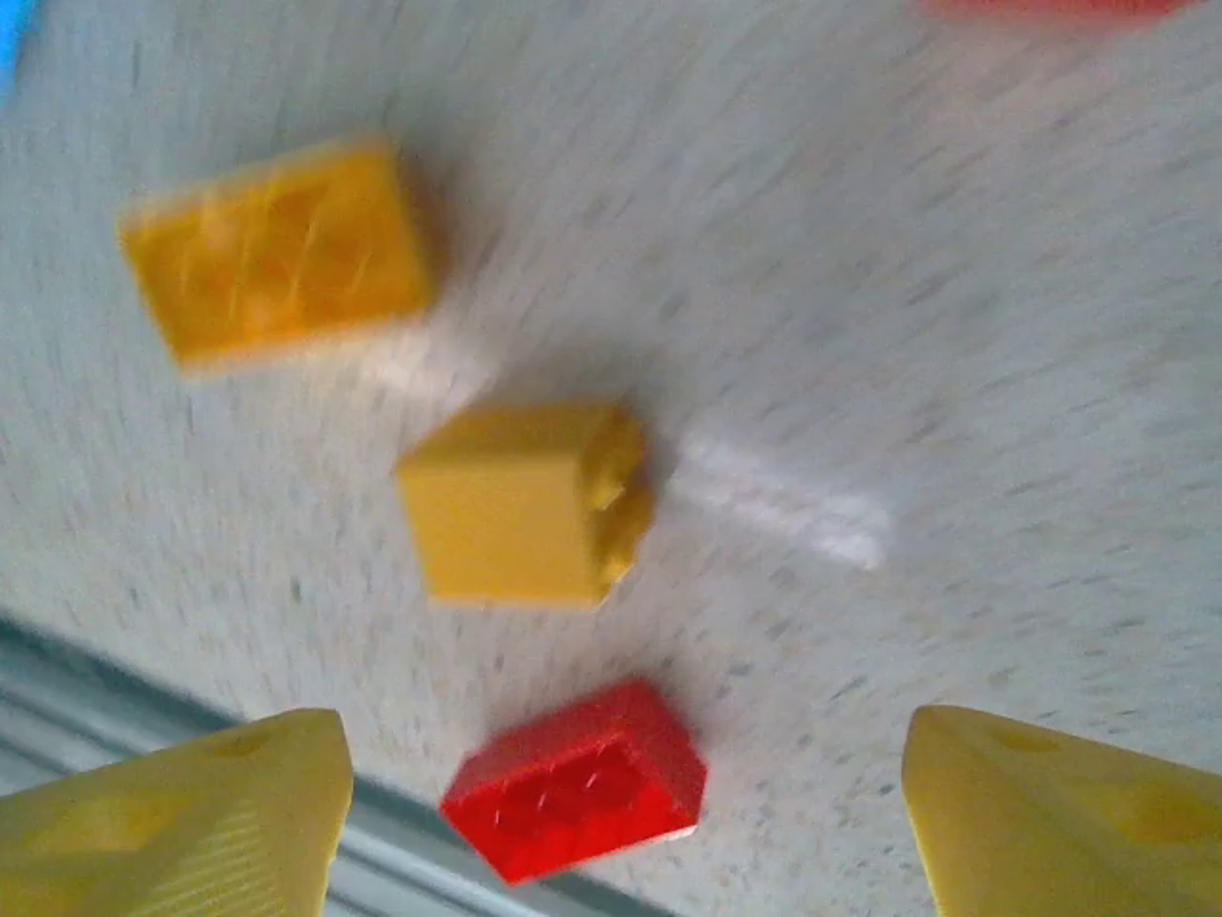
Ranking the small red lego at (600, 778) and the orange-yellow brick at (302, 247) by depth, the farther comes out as the small red lego.
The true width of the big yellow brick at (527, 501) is five centimetres.
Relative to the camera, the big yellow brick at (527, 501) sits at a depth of fourteen centimetres.
